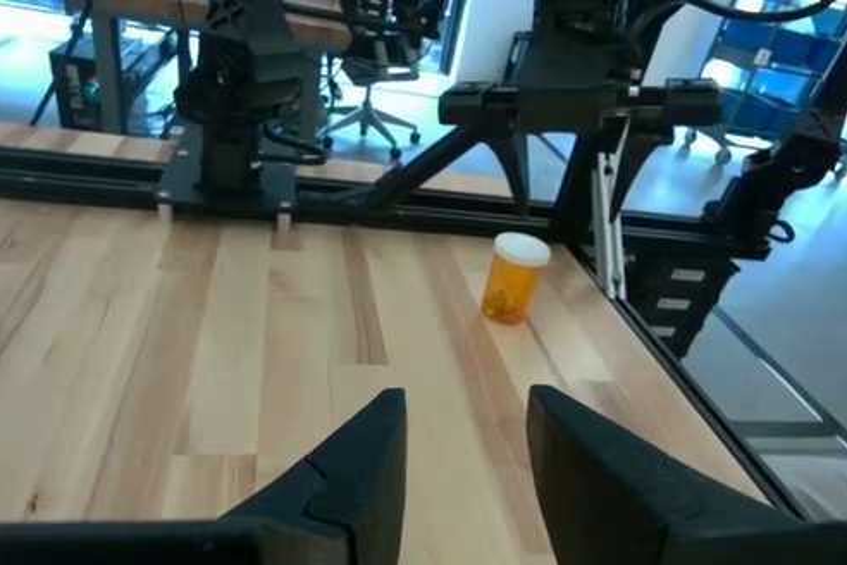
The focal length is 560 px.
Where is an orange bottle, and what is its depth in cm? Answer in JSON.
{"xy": [513, 278], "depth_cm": 44.6}
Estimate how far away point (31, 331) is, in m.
0.360
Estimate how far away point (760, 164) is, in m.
0.636
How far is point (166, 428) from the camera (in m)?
0.315
